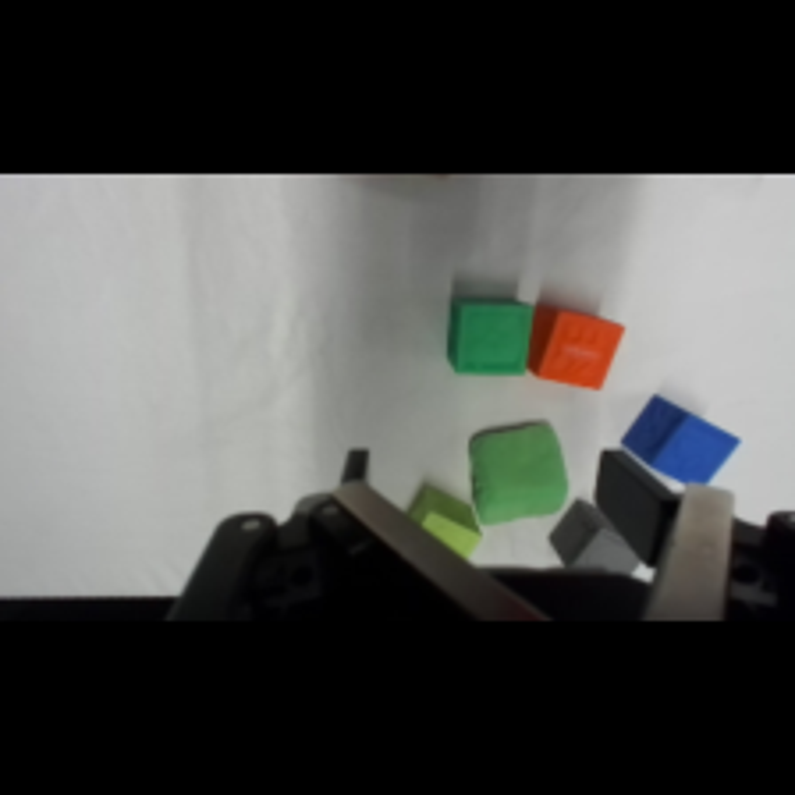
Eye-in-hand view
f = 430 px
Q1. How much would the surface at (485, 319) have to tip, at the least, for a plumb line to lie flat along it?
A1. 86 degrees

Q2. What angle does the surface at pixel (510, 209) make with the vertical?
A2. 90 degrees

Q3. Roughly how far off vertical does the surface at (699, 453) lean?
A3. 86 degrees

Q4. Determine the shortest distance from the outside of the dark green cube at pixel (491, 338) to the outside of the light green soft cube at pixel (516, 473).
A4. 7.1cm

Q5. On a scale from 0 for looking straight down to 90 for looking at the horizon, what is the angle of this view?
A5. 18 degrees

